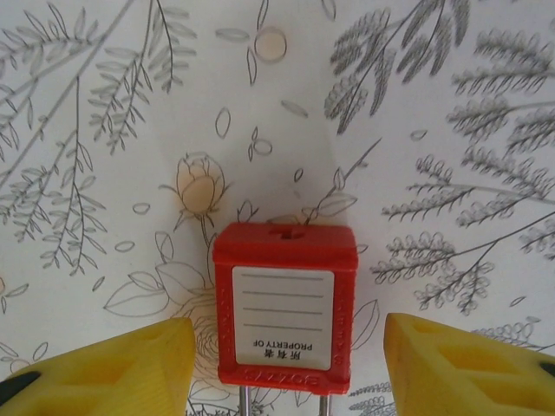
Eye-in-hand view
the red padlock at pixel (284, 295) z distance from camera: 9.0 cm
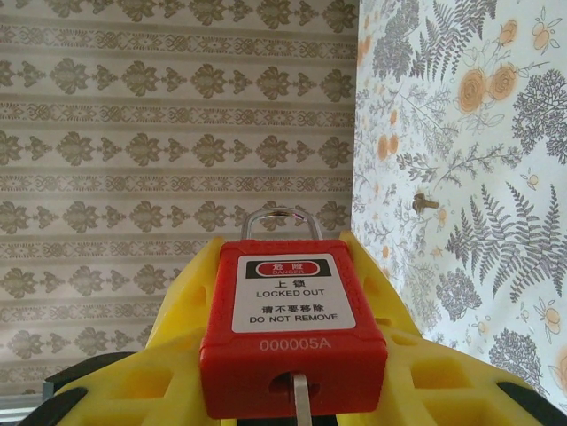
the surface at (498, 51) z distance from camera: 29.5 cm
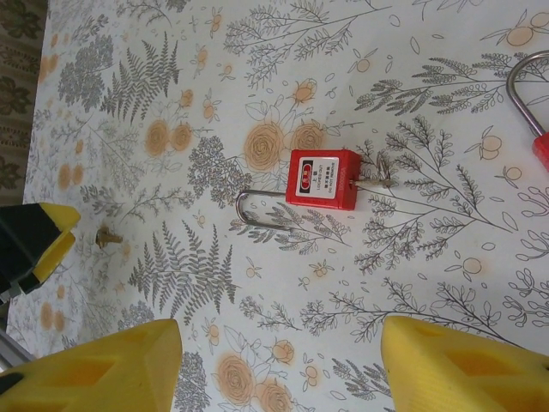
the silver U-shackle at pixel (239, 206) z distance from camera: 28.7 cm
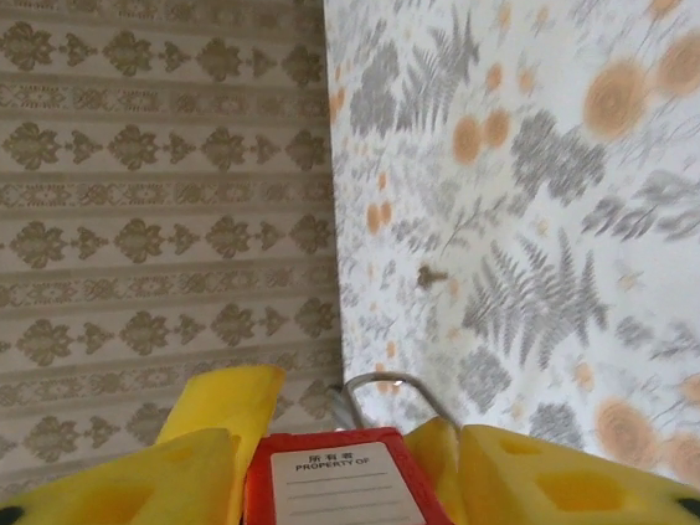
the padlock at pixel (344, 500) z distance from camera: 8.9 cm
